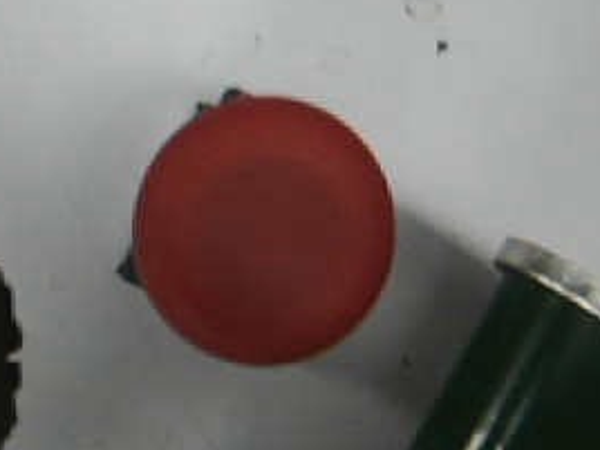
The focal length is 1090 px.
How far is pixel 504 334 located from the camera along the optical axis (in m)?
0.179

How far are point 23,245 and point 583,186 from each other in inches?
4.83

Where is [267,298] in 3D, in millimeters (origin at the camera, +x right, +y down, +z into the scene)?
(-5, 10, 161)

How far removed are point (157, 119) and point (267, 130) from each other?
0.076 meters

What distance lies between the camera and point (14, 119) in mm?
227

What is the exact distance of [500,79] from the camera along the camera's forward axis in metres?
0.245

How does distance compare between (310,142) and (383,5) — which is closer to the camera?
(310,142)

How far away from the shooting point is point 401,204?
0.241 m

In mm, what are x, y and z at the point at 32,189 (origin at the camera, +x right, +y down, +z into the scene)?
(-55, -8, 228)

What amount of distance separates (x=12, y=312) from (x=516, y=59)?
154mm

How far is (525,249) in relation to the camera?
0.181m

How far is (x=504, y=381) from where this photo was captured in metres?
0.176

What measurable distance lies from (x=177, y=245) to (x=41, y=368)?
83 mm

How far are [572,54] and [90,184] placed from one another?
0.365ft

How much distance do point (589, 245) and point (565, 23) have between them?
0.051 meters

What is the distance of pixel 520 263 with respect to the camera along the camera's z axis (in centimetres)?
18.0

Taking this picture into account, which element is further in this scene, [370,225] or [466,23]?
[466,23]

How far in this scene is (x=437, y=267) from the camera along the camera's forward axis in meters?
0.243

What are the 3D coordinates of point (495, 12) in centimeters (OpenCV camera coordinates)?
(4.4, -4.8, 24.4)

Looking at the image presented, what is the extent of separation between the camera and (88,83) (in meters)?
0.229
